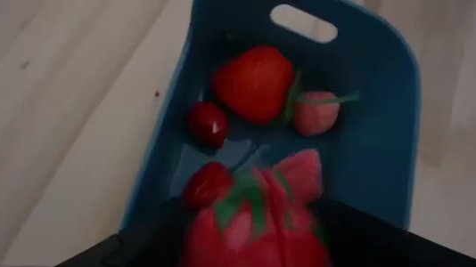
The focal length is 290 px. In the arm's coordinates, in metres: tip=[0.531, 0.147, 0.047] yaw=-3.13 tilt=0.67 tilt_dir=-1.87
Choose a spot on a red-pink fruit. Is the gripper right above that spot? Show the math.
Red-pink fruit: pixel (251, 236)
Where the gripper would land: (252, 213)
Gap right in the picture ≈ -0.008 m
Gap up in the picture ≈ -0.010 m
Picture right, in the arm's axes = (cos(yaw), sin(yaw)) = (cos(-3.13), sin(-3.13)) = (-1.000, -0.012)
Picture up, in the arm's axes = (-sin(yaw), cos(yaw)) = (0.012, -1.000)
Move = gap right × picture right + gap up × picture up = -0.008 × (-1.000, -0.012) + (-0.010) × (0.012, -1.000) = (0.008, 0.010) m
Target = tip + move = (0.531, 0.147) + (0.008, 0.010) = (0.539, 0.157) m
Distance to move = √(0.008² + 0.010²) = 0.013 m
Lined up (within 0.02 m)? 0.013 < 0.02, so yes
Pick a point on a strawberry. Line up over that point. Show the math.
Strawberry: pixel (252, 84)
Where the gripper would land: (252, 213)
Gap right in the picture ≈ 0.005 m
Gap up in the picture ≈ 0.063 m
Picture right, in the arm's axes = (cos(yaw), sin(yaw)) = (cos(-3.13), sin(-3.13)) = (-1.000, -0.012)
Picture up, in the arm's axes = (-sin(yaw), cos(yaw)) = (0.012, -1.000)
Move = gap right × picture right + gap up × picture up = 0.005 × (-1.000, -0.012) + 0.063 × (0.012, -1.000) = (-0.004, -0.063) m
Target = tip + move = (0.531, 0.147) + (-0.004, -0.063) = (0.527, 0.084) m
Distance to move = √((-0.004)² + (-0.063)²) = 0.063 m
Lined up before moving (within 0.02 m)? 0.063 ≥ 0.02, so no
